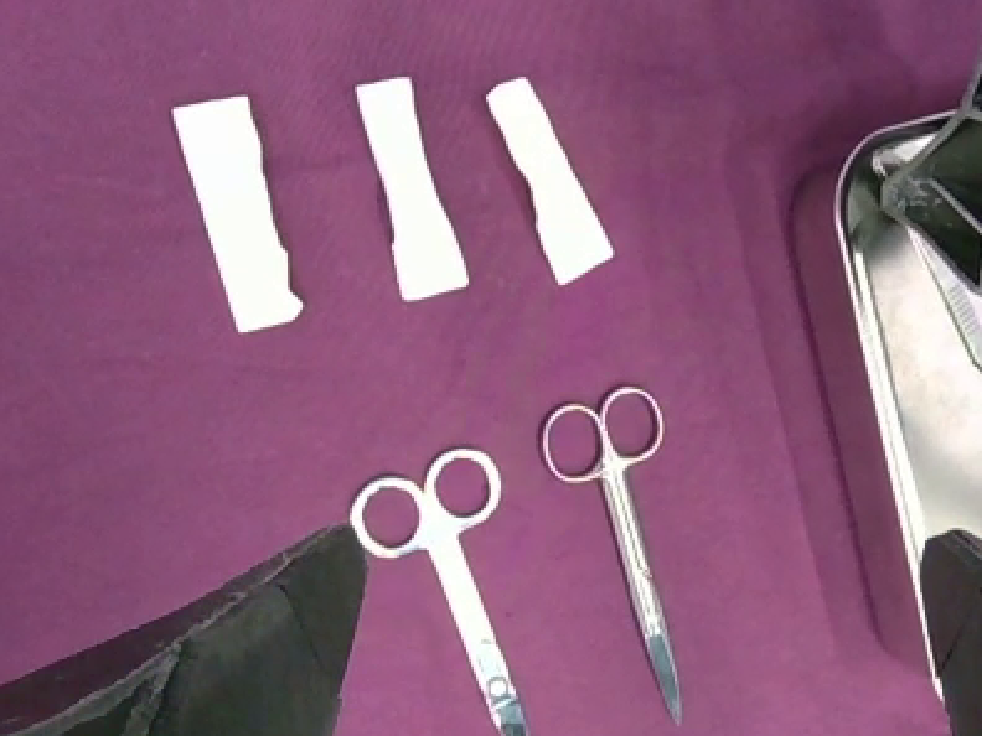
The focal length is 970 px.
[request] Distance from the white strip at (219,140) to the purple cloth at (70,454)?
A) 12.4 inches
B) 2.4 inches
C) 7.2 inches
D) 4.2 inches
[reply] D
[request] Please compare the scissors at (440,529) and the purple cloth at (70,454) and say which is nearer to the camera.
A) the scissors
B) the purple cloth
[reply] B
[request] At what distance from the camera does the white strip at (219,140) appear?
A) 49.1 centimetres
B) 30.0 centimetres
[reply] B
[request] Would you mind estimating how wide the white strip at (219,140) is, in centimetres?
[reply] 2.0 centimetres.
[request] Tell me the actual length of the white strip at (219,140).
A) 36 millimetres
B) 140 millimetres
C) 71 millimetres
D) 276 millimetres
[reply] C
